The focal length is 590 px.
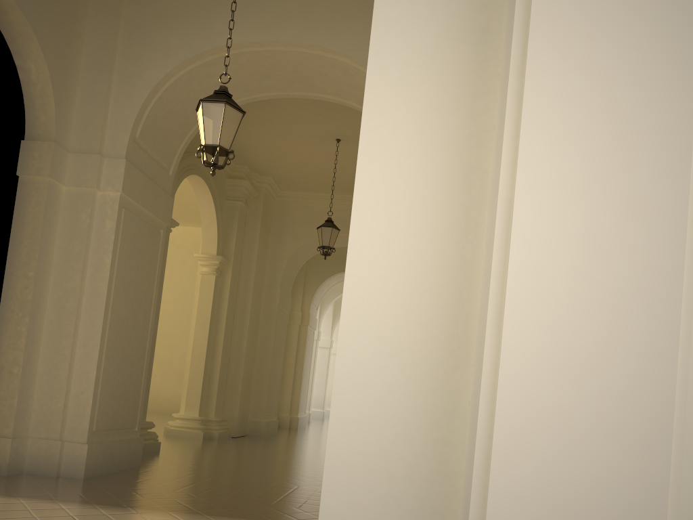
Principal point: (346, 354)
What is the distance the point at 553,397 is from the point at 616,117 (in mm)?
952

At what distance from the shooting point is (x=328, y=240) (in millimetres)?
12038

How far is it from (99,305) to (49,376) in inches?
41.5

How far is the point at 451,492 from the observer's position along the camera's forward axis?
2319 millimetres

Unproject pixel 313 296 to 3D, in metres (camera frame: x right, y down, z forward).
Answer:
(-1.13, -2.01, 20.39)

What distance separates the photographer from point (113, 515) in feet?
18.2

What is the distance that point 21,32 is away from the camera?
21.9ft

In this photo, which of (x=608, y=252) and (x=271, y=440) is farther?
(x=271, y=440)

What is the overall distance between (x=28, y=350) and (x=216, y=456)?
4.38m

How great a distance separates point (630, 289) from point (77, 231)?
7060 millimetres

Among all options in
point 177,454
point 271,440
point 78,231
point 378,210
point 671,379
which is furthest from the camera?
point 271,440

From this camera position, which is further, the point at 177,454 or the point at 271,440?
the point at 271,440

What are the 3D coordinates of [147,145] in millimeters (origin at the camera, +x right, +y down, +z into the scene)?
(-2676, -2809, 7957)

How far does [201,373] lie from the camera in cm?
1377

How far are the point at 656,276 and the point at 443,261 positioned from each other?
79 cm

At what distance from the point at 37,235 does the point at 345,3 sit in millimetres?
4705

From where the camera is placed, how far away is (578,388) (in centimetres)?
191

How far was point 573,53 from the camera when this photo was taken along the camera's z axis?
200 centimetres

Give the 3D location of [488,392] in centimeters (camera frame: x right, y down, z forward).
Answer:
(48, 13, 198)

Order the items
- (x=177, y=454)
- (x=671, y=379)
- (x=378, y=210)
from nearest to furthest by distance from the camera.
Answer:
(x=671, y=379) < (x=378, y=210) < (x=177, y=454)

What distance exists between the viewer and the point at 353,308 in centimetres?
242

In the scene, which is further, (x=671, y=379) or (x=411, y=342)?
(x=411, y=342)

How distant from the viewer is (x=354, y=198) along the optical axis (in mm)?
2459
